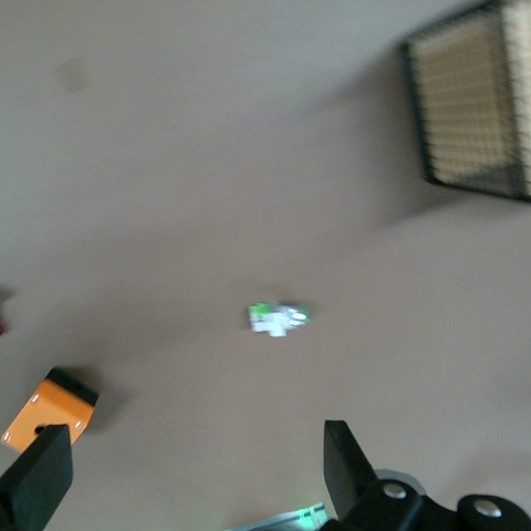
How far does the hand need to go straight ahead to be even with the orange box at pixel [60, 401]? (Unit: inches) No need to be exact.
Around 13 in forward.
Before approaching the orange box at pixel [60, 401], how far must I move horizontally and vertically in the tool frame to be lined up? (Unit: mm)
Shift 186 mm left and 121 mm down.
